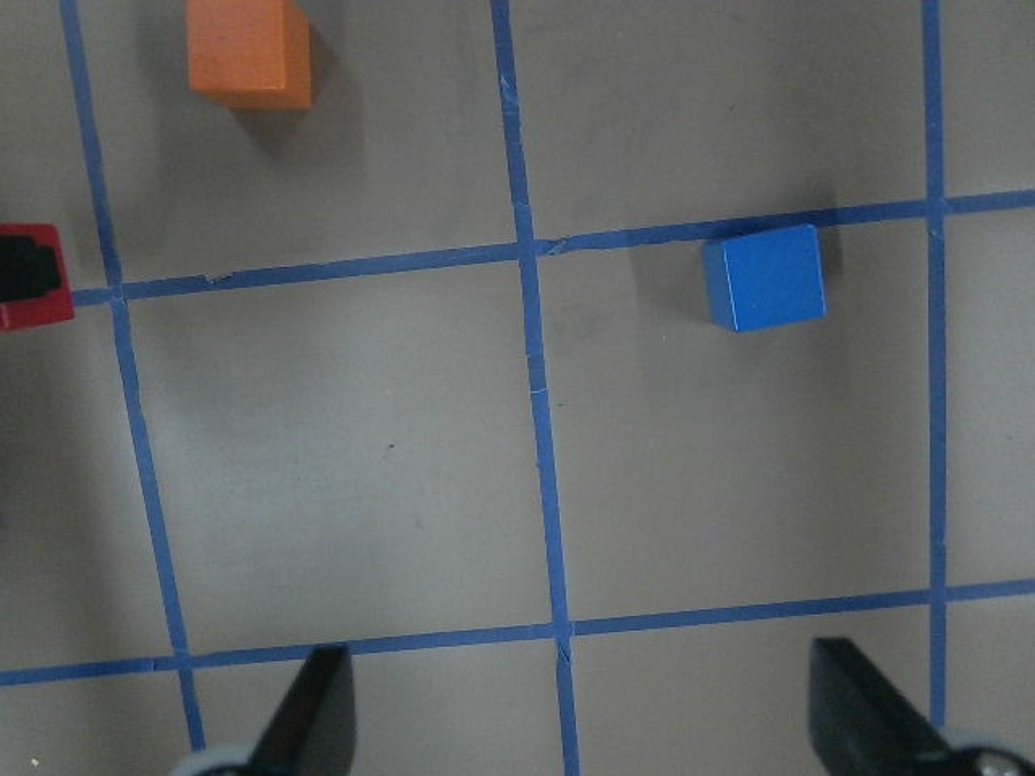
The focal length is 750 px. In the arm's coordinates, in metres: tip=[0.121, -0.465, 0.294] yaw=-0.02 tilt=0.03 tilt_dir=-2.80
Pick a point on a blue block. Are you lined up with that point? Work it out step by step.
Blue block: at (764, 275)
Spot straight below the gripper: (554, 433)
Offset right in the image: about 0.110 m
Offset up in the image: about 0.091 m
Image right, in the arm's axes = (cos(yaw), sin(yaw)) = (cos(-0.02), sin(-0.02)) = (1.000, -0.020)
Image up, in the arm's axes = (-sin(yaw), cos(yaw)) = (0.020, 1.000)
Move = offset right * image right + offset up * image up = 0.110 * (1.000, -0.020) + 0.091 * (0.020, 1.000) = (0.112, 0.089) m
Target = tip + move = (0.121, -0.465) + (0.112, 0.089) = (0.233, -0.376) m
Length of the move = sqrt(0.112^2 + 0.089^2) = 0.143 m
Lined up (within 0.02 m)? 0.143 >= 0.02, so no
